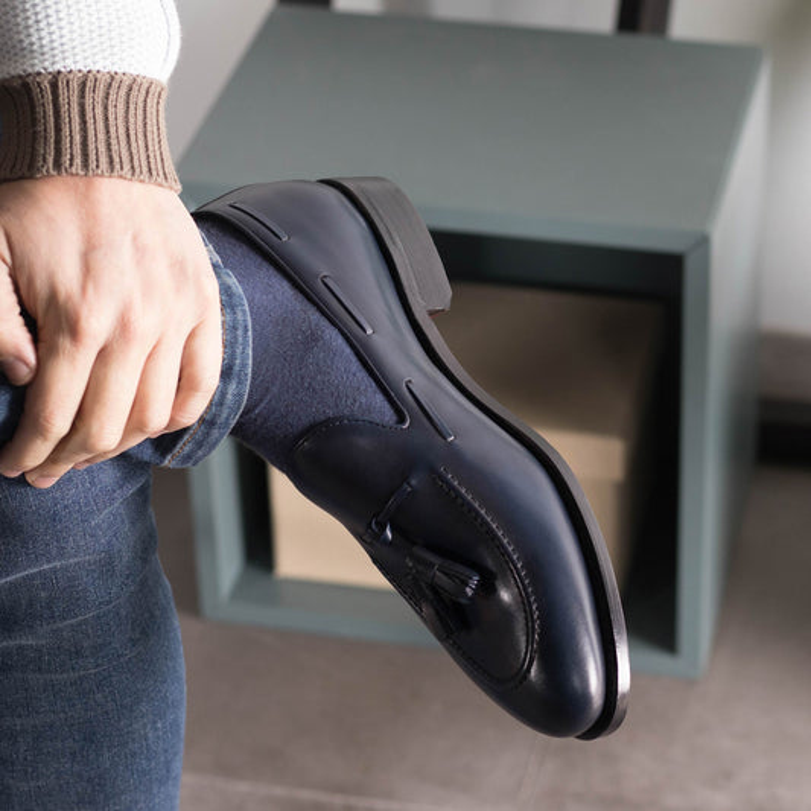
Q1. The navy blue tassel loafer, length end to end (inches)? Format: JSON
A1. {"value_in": 11.6}

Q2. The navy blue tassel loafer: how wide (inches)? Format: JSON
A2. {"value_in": 3.8}

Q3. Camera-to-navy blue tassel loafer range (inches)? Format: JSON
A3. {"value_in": 38.8}

